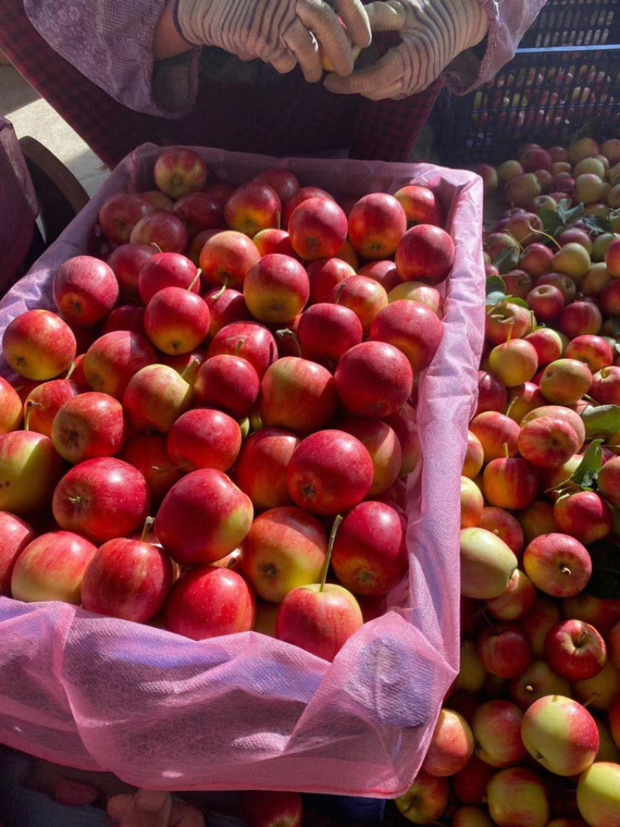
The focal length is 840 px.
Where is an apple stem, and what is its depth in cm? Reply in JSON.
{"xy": [330, 550], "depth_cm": 40.2}
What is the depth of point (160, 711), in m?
0.363
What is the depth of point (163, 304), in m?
0.487
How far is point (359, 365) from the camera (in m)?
0.449
